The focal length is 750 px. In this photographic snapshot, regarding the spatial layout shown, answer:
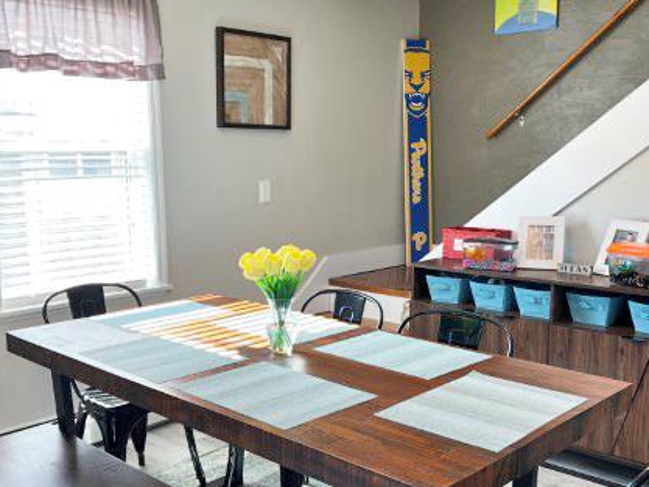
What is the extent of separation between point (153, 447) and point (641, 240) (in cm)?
241

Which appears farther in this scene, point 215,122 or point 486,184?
point 486,184

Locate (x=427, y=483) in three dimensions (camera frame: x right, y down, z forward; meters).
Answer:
(0.19, 0.46, 1.41)

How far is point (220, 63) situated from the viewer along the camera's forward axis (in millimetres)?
4003

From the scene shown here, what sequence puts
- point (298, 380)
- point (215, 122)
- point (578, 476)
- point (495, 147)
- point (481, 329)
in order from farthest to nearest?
point (495, 147), point (215, 122), point (578, 476), point (481, 329), point (298, 380)

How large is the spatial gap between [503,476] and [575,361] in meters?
1.76

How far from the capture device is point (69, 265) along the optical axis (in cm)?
350

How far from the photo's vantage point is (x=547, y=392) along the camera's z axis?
195 centimetres

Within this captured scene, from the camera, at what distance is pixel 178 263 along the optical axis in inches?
155

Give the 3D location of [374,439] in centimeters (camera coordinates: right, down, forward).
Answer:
(11, 43, 163)

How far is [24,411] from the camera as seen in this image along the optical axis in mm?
3373

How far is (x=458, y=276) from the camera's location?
355cm

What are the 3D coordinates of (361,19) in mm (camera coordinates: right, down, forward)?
(235, -1423, 4844)

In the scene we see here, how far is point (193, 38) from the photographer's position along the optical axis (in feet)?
12.8

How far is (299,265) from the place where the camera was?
7.36 ft

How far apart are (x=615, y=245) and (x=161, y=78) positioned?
2229 mm

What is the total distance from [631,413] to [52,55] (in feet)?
9.40

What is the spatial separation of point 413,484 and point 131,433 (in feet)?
6.21

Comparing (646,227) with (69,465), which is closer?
(69,465)

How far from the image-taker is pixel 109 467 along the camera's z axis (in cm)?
229

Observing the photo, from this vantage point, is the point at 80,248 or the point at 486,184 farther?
the point at 486,184

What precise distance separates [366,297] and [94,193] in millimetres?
1452

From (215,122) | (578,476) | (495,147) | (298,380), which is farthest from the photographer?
(495,147)
